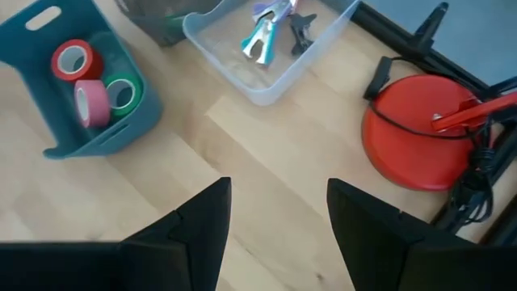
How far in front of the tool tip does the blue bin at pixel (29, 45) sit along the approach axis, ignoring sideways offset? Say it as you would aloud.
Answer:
twenty-eight centimetres
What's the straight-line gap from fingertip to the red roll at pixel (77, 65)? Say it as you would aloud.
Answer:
forty-one centimetres
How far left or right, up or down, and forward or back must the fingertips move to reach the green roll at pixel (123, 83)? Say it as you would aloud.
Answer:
left: twenty centimetres, up: one centimetre, forward: twenty-eight centimetres
